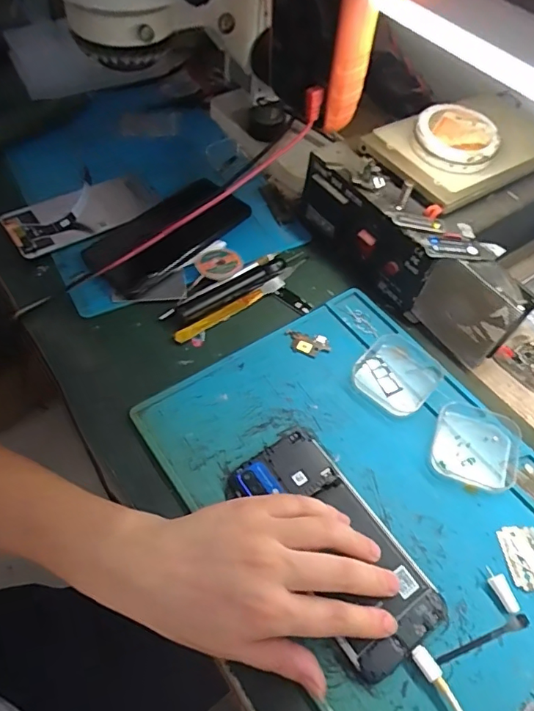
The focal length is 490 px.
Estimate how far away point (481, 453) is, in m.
0.39
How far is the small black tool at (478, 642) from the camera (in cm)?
31.5
